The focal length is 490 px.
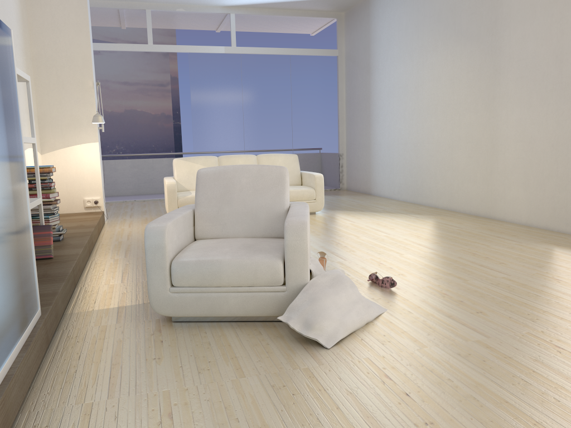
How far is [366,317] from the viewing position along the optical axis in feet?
8.86

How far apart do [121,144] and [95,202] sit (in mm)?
8422

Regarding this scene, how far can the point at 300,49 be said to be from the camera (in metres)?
9.81

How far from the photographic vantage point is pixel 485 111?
6.11 metres

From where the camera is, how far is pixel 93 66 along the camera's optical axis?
6.59 meters

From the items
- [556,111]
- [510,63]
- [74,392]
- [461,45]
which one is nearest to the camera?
[74,392]

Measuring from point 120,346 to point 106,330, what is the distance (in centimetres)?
28

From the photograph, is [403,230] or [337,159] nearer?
[403,230]

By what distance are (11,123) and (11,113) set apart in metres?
0.05

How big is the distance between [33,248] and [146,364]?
0.82m

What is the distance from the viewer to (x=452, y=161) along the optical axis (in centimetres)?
683

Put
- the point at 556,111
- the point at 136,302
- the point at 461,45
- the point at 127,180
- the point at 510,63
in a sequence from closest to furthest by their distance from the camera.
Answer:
the point at 136,302
the point at 556,111
the point at 510,63
the point at 461,45
the point at 127,180

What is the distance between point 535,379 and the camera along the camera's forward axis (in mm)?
2035

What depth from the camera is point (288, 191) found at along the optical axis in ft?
10.9

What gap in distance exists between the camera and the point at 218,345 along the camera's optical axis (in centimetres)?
248

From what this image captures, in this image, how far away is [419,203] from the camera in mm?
7712

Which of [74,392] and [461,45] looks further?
[461,45]

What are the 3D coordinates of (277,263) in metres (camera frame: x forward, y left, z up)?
(2.72, 0.04, -0.27)

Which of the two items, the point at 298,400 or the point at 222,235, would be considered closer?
the point at 298,400

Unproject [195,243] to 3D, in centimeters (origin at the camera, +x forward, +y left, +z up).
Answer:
(313, 57, -19)

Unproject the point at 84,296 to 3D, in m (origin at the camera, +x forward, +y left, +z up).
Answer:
(3.38, 1.37, -0.56)

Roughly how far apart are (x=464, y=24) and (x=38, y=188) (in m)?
5.43

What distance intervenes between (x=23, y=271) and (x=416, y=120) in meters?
6.53
